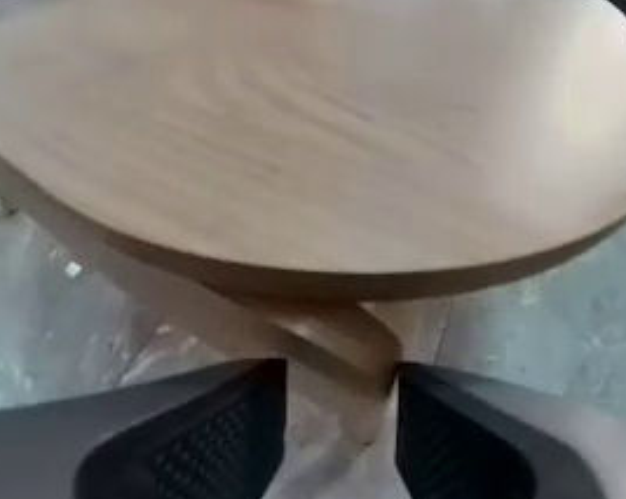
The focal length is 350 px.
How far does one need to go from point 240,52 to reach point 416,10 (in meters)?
0.101

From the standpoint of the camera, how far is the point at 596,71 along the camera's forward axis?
122mm

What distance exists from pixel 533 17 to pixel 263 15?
15.8 cm

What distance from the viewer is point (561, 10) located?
0.169 meters

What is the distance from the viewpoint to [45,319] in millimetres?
531

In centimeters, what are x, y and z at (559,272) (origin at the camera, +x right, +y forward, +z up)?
(44.0, 55.5, -5.5)

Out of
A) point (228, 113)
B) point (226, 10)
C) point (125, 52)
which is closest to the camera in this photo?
point (228, 113)

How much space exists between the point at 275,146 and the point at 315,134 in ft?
0.040

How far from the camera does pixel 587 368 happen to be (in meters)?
0.459

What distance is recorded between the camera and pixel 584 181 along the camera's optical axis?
8.5 cm

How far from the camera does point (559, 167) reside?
88 millimetres

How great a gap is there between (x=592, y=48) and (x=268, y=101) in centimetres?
17.9

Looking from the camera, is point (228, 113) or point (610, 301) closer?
point (228, 113)

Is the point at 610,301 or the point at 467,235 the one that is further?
the point at 610,301

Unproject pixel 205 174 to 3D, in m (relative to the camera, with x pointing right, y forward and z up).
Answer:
(-0.029, 0.090, 0.019)

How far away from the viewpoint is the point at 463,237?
7.7 cm

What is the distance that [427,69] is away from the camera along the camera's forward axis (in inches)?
4.67

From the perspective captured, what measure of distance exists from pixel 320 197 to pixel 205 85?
0.222 ft

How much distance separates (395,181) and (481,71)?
0.250 feet

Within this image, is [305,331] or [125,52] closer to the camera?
[305,331]

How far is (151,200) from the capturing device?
0.086 meters

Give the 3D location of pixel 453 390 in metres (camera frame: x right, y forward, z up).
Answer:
(0.033, 0.080, -0.035)

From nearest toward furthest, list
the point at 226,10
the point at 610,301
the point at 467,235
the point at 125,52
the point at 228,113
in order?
the point at 467,235 < the point at 228,113 < the point at 125,52 < the point at 226,10 < the point at 610,301
